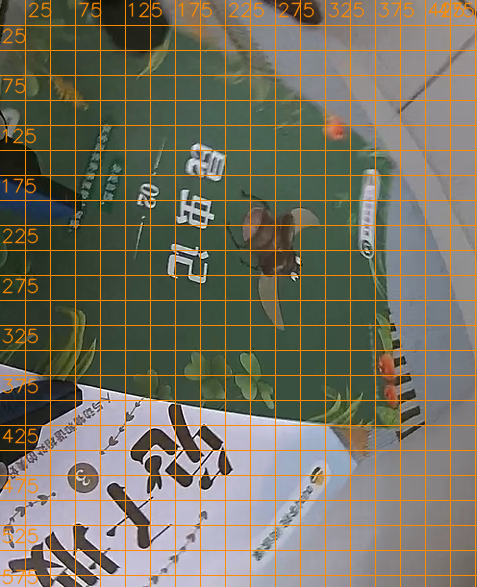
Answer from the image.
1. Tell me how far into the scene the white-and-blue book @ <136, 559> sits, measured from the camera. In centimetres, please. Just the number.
10.5
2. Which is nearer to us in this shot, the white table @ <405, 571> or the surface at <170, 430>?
surface at <170, 430>
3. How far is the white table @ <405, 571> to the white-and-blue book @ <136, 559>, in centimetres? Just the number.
16.0
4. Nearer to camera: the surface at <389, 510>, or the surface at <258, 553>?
surface at <258, 553>
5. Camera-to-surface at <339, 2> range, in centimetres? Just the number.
43.2
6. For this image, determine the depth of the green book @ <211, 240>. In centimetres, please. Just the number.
16.1
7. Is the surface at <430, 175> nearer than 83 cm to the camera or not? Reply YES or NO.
YES
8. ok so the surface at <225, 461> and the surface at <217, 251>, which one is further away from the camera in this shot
surface at <217, 251>
